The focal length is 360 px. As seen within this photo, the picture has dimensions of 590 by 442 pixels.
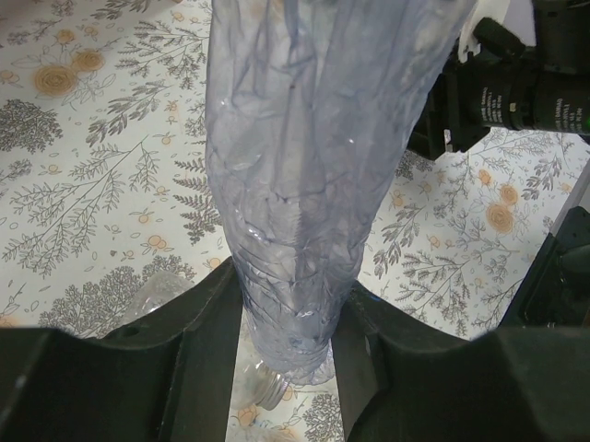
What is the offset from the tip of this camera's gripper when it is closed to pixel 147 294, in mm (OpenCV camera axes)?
(-123, 44, 170)

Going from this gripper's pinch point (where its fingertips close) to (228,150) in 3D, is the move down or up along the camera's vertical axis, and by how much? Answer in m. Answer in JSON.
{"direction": "up", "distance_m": 0.034}

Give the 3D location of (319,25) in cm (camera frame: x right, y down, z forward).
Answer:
(0.5, -3.4, 6.1)

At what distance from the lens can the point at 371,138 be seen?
0.075m

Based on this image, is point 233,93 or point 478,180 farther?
point 478,180

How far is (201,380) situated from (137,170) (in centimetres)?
31.9

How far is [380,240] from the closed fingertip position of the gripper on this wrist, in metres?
0.268

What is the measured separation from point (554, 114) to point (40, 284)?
433mm

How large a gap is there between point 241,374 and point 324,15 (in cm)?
29.2

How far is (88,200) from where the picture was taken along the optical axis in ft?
1.103

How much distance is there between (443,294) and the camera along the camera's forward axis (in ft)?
1.297

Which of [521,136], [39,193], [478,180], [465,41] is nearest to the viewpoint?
[465,41]

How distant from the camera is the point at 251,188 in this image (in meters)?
0.083

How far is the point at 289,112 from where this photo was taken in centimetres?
7.0

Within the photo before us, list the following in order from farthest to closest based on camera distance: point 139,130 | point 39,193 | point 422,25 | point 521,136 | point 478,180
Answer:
point 521,136 > point 478,180 > point 139,130 > point 39,193 > point 422,25

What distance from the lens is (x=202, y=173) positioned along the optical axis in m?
0.372

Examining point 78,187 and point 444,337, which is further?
point 78,187

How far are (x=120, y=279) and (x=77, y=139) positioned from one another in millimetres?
148

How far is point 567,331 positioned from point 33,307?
360mm

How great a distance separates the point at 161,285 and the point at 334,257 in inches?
10.47

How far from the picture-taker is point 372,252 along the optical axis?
0.391 m

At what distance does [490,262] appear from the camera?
42.5 cm

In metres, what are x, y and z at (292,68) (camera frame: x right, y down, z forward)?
(0.001, -0.029, 0.066)

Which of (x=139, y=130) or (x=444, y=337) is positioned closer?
(x=444, y=337)

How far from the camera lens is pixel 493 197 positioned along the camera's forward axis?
1.504 feet

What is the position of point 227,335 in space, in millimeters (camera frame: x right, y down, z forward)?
(-18, 33, 109)

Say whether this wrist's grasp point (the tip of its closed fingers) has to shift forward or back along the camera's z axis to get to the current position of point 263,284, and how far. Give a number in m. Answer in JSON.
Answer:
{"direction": "back", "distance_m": 0.044}
